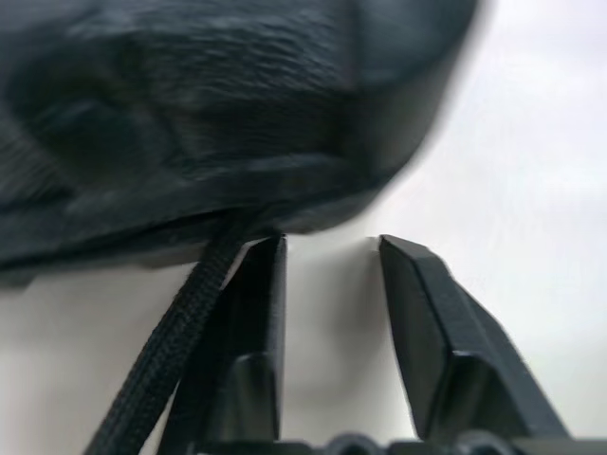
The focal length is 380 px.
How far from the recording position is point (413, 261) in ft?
0.249

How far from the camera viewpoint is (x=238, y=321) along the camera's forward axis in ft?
0.209

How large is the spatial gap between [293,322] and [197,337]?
0.038 meters

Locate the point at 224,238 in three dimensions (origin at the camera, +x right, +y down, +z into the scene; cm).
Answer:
(-1.5, 0.2, 7.3)

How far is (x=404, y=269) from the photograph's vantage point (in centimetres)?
7.9

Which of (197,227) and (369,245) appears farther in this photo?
(369,245)

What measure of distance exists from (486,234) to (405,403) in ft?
0.165

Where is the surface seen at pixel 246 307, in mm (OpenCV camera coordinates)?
(-10, 14, 66)

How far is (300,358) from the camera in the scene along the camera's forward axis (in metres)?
0.094

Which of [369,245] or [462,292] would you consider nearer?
[462,292]

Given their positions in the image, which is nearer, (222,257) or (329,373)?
(222,257)

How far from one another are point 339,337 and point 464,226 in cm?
4.5

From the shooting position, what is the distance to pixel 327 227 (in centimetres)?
10.0

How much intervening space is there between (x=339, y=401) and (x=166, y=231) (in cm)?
5.6

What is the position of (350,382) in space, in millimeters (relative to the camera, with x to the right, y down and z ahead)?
(12, 38, 92)

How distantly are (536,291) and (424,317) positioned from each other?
0.055 m

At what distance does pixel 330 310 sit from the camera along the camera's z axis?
0.099 metres

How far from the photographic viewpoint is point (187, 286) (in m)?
0.067

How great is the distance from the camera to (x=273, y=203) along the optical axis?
0.244ft

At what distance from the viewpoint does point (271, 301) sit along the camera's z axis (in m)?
0.067
